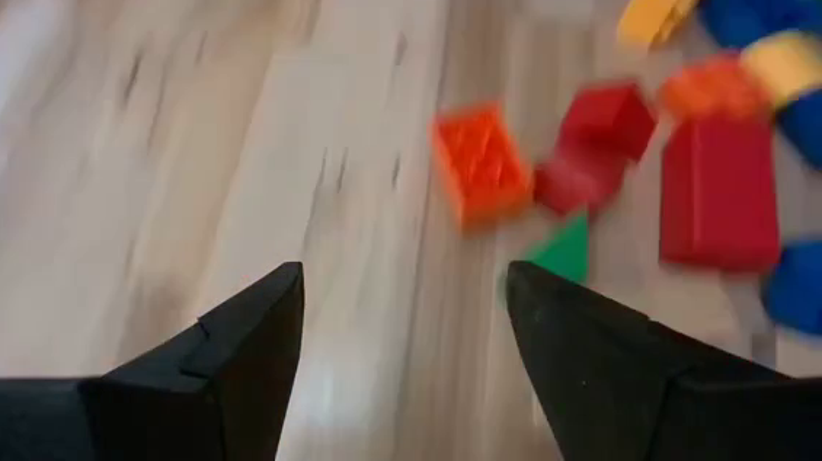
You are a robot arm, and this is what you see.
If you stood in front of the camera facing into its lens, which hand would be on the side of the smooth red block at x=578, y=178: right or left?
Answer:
Left.
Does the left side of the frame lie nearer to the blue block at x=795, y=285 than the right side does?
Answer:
No.
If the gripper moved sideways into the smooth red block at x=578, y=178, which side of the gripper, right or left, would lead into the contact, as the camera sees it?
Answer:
Right.
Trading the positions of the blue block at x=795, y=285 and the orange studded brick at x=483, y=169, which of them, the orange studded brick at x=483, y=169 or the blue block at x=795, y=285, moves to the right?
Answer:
The orange studded brick.
